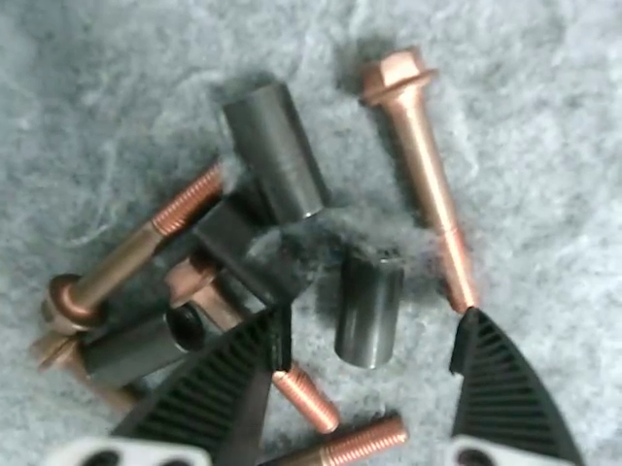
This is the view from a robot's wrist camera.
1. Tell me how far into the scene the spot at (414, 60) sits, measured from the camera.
10.7 centimeters
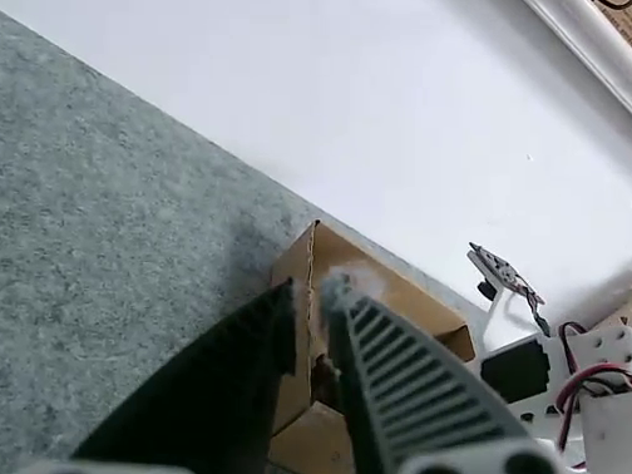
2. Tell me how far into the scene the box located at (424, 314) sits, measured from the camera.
43.8 centimeters
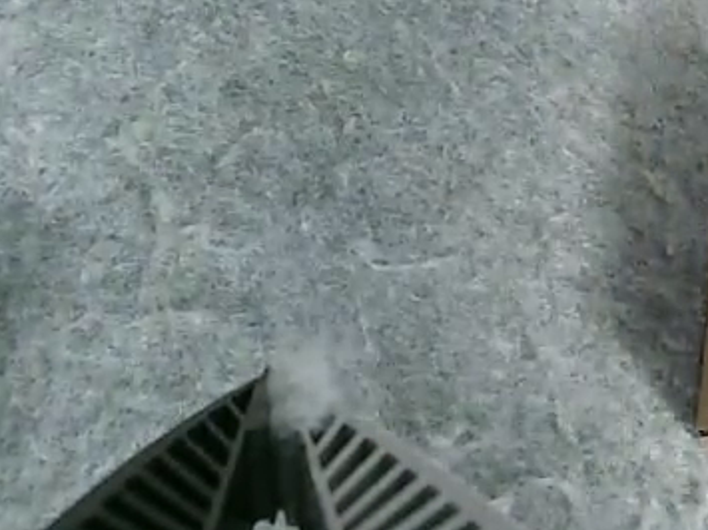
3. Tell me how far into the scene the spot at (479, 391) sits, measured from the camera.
22.0 centimeters
